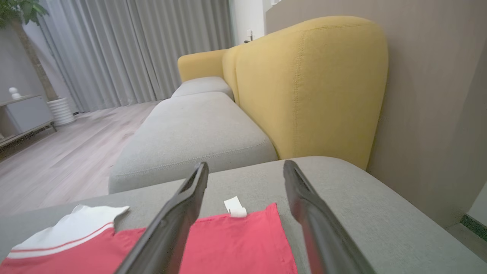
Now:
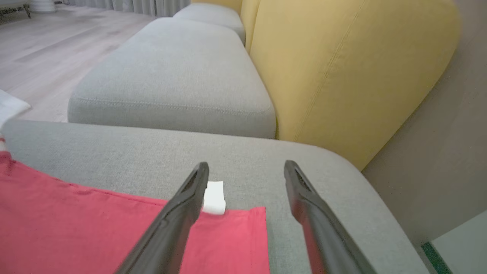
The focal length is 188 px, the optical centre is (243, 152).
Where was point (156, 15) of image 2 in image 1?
[156, 100]
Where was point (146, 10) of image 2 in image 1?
[147, 98]
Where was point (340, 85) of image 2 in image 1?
[310, 104]
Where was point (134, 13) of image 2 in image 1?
[138, 103]
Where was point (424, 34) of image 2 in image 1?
[355, 49]
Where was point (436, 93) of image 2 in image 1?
[392, 84]
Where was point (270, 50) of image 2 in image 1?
[253, 97]
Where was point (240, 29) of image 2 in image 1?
[227, 89]
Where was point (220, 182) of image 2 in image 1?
[235, 197]
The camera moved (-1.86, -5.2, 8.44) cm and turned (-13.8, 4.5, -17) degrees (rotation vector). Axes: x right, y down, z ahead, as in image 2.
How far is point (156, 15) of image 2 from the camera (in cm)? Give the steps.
In image 1: (156, 100)
Lens distortion: small
With the camera's turn undone = (156, 100) rotated by (13.8, -4.5, 17) degrees = (155, 13)
Shift in y = 13 - 15 = -2 px, too small to triangulate
Estimated depth ≈ 280.9 cm
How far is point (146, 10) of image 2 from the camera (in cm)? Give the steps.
In image 1: (147, 98)
Lens distortion: small
With the camera's turn undone = (147, 98) rotated by (13.8, -4.5, 17) degrees = (145, 6)
Shift in y = 6 - 10 = -4 px, too small to triangulate
Estimated depth ≈ 275.7 cm
